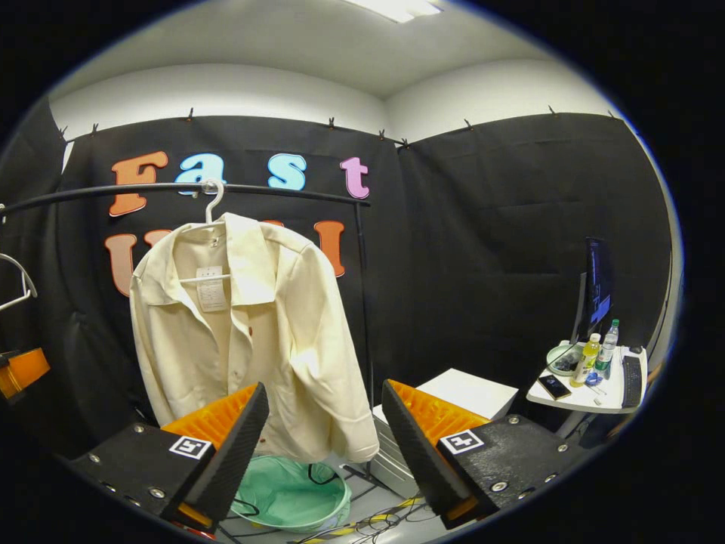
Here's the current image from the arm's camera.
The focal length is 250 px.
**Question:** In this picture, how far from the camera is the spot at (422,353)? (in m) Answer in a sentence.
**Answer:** The spot at (422,353) appears at a camera distance of 1.506 m.

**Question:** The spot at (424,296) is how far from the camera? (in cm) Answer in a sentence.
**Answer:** The z-distance from the camera to the spot at (424,296) is 150.9 cm.

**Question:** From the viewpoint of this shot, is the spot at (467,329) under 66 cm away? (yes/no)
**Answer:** no

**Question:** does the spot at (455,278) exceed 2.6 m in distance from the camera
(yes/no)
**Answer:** no

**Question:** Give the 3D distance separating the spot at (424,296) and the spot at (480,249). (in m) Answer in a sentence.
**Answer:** A straight line from the spot at (424,296) to the spot at (480,249) would be 0.505 m long.

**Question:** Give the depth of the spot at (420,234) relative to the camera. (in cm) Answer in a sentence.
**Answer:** The camera sees the spot at (420,234) at a depth of 152.7 cm.

